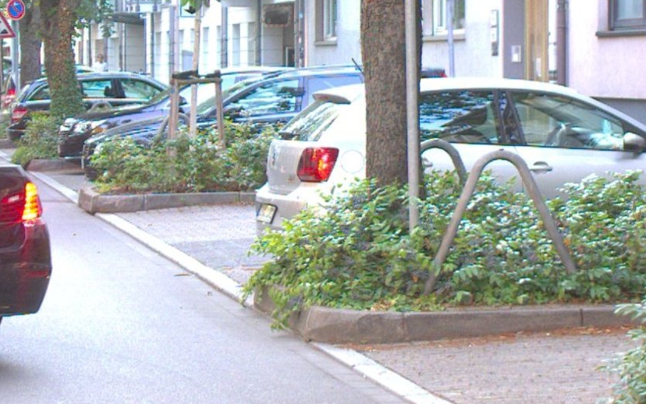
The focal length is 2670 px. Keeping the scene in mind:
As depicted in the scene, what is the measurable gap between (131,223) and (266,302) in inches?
382

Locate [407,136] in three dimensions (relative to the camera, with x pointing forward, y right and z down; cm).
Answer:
(1660, 52, -40)

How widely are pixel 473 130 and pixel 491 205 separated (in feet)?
10.1

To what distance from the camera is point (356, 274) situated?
1589 centimetres

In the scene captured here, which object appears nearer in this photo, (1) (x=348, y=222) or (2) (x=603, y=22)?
(1) (x=348, y=222)

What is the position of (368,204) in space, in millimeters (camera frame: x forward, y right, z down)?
(16386, 279, 18)

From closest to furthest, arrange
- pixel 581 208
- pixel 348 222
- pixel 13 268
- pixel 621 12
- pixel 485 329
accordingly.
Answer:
pixel 13 268 < pixel 485 329 < pixel 348 222 < pixel 581 208 < pixel 621 12

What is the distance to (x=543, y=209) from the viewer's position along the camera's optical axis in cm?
1828

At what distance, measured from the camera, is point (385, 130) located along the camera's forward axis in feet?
61.2

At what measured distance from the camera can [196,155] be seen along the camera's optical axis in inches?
1160

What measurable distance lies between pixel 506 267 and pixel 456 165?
9.79 ft

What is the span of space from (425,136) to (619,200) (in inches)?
60.5

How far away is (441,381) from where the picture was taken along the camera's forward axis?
1347cm

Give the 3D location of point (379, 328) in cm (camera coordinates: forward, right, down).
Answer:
(1516, 32, 71)

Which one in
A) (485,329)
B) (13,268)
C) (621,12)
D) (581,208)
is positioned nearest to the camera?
(13,268)

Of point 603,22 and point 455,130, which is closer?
point 455,130

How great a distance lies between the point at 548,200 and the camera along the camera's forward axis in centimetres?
1739

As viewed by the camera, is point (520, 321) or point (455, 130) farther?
point (455, 130)

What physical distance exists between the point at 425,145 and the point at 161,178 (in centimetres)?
1354

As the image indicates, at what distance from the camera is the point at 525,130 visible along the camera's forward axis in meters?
18.8

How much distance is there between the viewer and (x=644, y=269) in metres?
15.8

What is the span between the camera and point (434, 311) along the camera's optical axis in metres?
15.4

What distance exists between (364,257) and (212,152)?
1340cm
